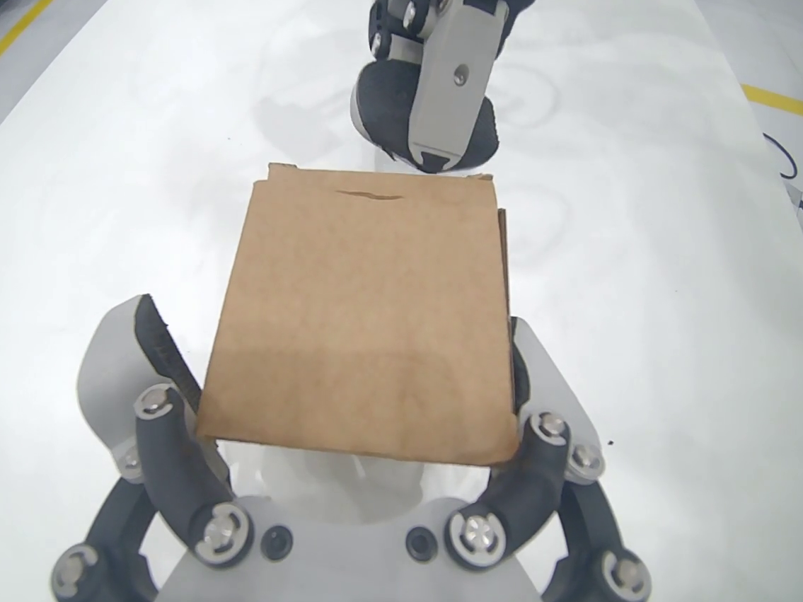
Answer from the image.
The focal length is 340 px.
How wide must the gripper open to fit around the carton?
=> About 0.084 m across.
